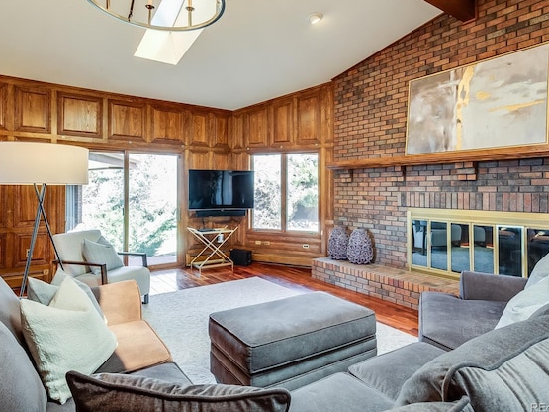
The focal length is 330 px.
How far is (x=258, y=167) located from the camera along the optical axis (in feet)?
19.7

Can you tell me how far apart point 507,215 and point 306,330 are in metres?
2.60

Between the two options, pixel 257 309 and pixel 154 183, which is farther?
pixel 154 183

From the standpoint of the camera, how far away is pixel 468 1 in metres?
3.42

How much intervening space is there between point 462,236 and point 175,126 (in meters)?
4.55

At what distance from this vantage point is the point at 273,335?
5.95 ft

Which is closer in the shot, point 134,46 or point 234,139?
point 134,46

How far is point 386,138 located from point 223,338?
3.42 m

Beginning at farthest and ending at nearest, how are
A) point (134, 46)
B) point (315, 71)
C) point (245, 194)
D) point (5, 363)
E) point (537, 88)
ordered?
point (245, 194)
point (315, 71)
point (134, 46)
point (537, 88)
point (5, 363)

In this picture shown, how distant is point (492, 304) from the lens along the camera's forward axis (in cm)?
219

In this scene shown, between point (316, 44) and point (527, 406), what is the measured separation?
13.9 feet

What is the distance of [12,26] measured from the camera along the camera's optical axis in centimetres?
331

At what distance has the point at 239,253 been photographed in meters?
5.74

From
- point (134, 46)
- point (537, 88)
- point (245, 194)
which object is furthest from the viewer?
point (245, 194)

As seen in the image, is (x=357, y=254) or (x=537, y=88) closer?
(x=537, y=88)

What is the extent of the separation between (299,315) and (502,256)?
2.51 m

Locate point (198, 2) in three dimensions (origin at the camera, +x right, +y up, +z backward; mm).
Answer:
(-802, 2144, -3467)

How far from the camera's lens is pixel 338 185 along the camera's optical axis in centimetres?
497

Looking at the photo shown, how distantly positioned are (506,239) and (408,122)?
1708 mm

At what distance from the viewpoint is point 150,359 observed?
1.61m

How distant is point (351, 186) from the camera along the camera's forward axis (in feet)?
15.7

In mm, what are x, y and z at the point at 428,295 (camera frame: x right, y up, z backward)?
(1144, -663, -2426)

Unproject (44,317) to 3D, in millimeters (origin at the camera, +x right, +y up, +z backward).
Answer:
(-901, -435, -1296)
